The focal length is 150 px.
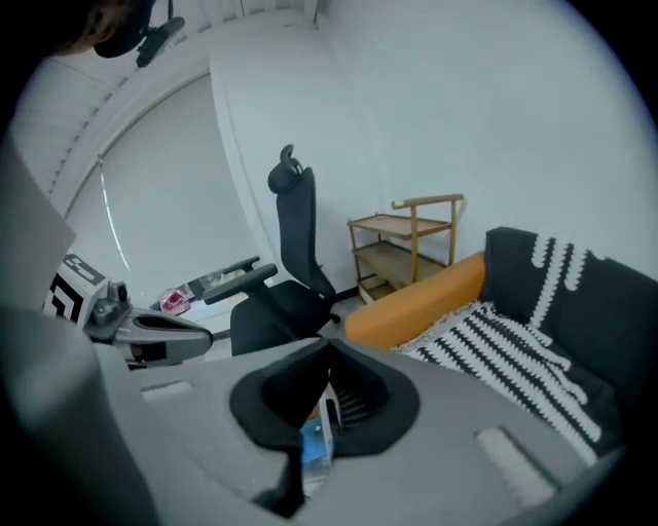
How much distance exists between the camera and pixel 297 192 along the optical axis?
24.55 inches

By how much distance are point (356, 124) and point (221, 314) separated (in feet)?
6.52

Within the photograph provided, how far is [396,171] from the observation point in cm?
84.1

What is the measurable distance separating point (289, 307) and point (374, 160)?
1.13 meters

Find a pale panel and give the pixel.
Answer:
(155, 194)

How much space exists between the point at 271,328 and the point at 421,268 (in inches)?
28.53

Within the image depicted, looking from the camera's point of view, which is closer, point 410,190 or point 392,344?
point 392,344

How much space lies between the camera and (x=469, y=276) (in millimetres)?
429

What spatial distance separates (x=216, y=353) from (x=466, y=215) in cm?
200.1

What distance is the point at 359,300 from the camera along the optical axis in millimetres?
1260

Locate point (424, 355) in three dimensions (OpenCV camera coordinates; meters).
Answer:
(0.252, 0.250, 0.351)

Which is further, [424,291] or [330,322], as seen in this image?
[330,322]

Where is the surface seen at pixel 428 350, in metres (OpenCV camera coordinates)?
(0.269, 0.241, 0.358)

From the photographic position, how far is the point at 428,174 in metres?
0.64

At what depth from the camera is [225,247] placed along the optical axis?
1194 millimetres

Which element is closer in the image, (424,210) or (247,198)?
(424,210)

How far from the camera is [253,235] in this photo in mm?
1150

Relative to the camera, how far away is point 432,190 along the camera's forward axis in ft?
2.15
